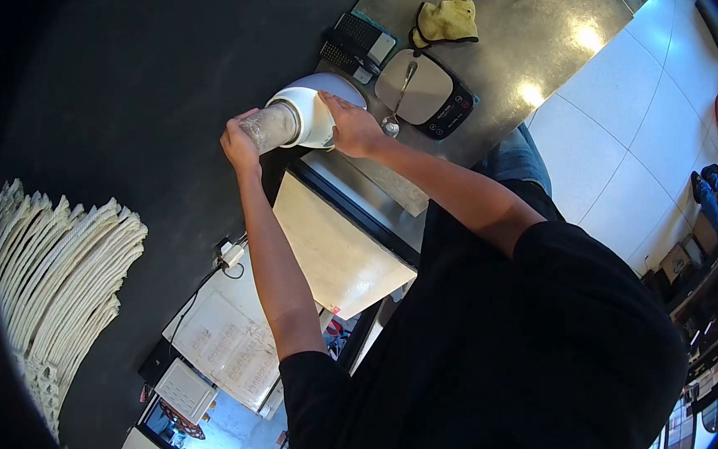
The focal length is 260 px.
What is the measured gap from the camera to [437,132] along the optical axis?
1.712 feet

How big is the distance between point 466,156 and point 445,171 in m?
0.24

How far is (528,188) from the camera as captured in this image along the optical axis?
0.39m

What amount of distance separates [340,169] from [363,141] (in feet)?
1.27

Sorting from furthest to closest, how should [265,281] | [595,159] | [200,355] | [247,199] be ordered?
[595,159] > [200,355] > [247,199] > [265,281]

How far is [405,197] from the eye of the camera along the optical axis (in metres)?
0.68

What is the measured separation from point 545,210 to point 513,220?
17.2 centimetres

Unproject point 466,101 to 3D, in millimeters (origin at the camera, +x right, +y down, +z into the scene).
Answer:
(218, -258, 452)

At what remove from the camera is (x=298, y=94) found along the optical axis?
45.2cm

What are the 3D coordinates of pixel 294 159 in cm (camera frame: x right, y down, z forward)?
(-19.6, -19.2, 73.3)

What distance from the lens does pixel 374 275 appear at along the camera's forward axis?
0.82m

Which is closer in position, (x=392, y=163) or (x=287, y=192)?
(x=392, y=163)

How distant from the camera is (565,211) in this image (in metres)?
1.08

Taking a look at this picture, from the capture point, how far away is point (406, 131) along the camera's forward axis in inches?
21.87

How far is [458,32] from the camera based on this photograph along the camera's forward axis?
0.35 metres

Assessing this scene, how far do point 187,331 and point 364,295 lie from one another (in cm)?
72.7

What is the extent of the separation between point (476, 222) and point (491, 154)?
0.33 meters

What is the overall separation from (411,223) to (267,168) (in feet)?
1.75

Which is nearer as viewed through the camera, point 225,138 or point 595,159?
point 225,138

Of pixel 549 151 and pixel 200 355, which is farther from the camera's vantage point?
pixel 549 151

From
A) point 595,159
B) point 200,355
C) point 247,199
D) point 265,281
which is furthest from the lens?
point 595,159

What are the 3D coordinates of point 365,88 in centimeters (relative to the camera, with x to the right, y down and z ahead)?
(0.8, -31.7, 53.7)

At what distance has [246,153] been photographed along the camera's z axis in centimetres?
37.4
